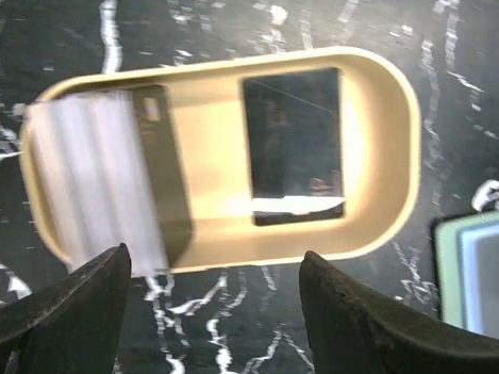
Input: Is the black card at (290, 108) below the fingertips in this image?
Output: No.
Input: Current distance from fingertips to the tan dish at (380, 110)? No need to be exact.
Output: Approx. 13 centimetres.
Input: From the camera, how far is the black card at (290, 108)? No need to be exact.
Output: Approx. 23 centimetres.
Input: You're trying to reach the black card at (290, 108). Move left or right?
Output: Right.
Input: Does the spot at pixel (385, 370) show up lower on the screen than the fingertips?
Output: Yes.
